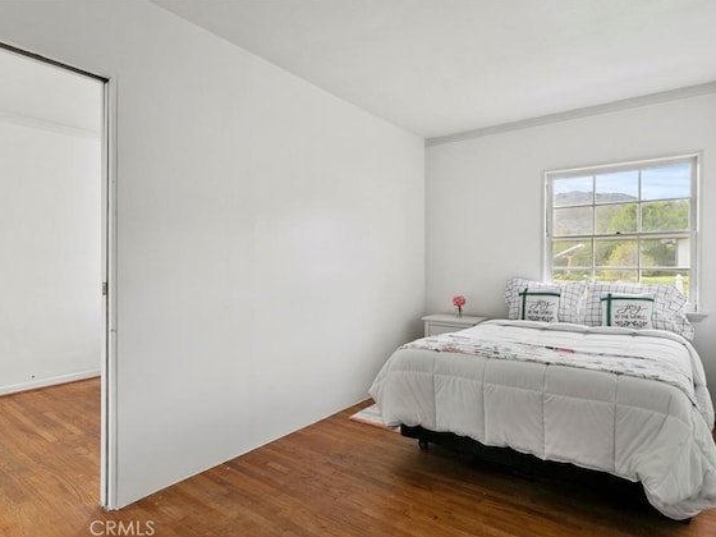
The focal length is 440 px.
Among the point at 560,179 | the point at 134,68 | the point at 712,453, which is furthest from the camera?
the point at 560,179

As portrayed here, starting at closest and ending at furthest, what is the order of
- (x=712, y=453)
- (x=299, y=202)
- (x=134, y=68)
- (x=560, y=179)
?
(x=712, y=453)
(x=134, y=68)
(x=299, y=202)
(x=560, y=179)

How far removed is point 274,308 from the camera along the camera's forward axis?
3.07m

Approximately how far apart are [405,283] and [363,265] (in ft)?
2.53

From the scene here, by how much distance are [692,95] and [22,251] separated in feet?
19.8

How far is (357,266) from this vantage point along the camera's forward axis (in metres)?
3.89

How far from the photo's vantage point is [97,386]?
4.33m

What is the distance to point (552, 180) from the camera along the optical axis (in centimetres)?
417

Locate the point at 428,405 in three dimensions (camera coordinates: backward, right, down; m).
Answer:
(-2.56, 0.41, 0.80)

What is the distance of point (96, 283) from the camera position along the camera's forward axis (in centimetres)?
476

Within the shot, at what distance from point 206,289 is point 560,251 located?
3213 mm

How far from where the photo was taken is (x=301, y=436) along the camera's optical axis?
3.14 metres

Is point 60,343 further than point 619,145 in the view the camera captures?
Yes

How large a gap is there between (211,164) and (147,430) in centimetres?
154

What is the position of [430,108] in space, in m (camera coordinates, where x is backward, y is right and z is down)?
(-3.89, 0.64, -1.43)

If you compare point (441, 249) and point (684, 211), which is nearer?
point (684, 211)

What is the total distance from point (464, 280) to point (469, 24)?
2.65 metres

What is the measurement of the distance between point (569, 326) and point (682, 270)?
44.5 inches

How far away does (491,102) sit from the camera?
12.4 ft

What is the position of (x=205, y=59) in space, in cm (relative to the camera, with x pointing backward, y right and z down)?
(-259, -91, -125)

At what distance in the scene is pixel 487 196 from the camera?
4.49 meters

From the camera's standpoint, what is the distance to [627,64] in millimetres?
3040

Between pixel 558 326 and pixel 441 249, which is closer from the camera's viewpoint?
pixel 558 326
